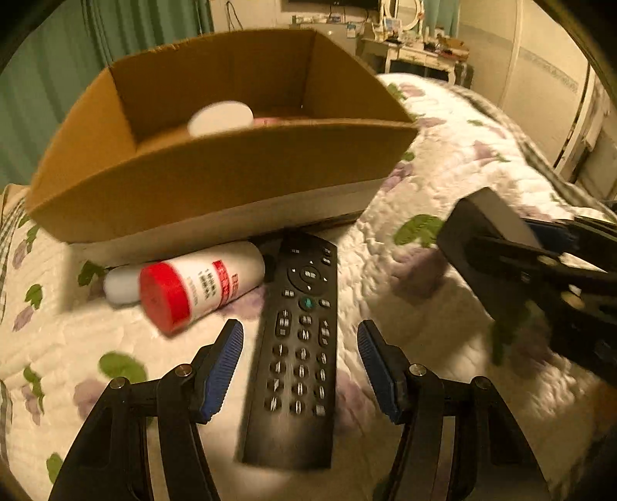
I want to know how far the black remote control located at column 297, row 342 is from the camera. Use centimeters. 11.2 cm
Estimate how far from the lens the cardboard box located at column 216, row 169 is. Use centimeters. 8.5 cm
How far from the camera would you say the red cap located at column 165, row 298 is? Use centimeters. 9.4 cm
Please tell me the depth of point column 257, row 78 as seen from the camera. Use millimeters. 191 mm
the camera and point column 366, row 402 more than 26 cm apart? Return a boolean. false
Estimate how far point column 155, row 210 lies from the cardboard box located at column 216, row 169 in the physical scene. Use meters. 0.035 m
